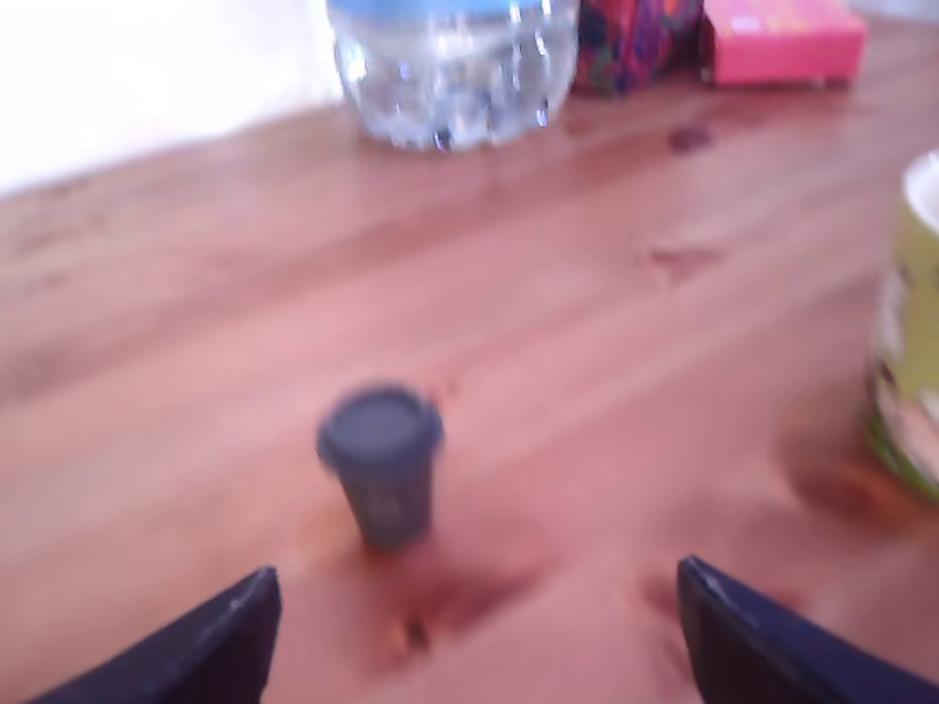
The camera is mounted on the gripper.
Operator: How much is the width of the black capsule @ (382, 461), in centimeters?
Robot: I'd put it at 3.1 cm.
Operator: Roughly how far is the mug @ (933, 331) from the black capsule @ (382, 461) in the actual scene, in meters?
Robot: It's about 0.150 m.
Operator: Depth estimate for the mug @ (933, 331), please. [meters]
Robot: It's 0.205 m away.
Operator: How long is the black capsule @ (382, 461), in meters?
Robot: It measures roughly 0.047 m.
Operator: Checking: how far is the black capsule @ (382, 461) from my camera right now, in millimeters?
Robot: About 202 mm from the camera.
